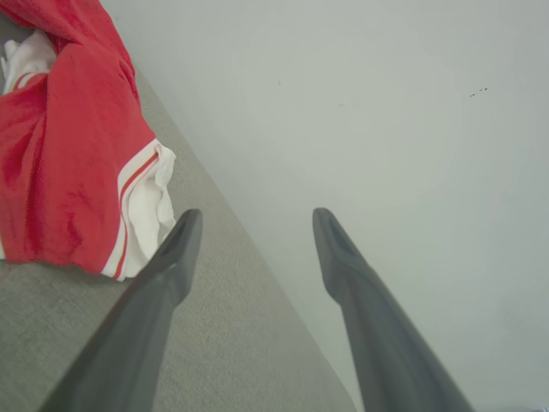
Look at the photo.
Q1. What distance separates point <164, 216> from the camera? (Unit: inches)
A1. Estimated at 9.1 inches.

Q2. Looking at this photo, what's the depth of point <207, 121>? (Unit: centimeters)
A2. 59.9 centimeters.

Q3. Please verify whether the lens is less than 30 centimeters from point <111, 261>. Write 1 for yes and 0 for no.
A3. 1

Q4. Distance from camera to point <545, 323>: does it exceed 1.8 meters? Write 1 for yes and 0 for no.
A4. 0

